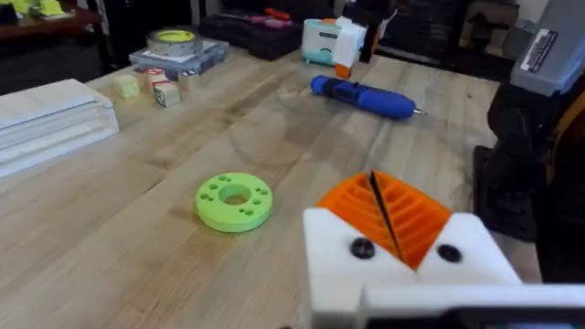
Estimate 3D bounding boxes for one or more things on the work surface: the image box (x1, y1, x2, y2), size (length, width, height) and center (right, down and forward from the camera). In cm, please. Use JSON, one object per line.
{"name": "green plastic disc", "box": [194, 173, 272, 232], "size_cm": [8.6, 7.9, 2.0], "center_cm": [-6.9, 4.7, 39.0]}

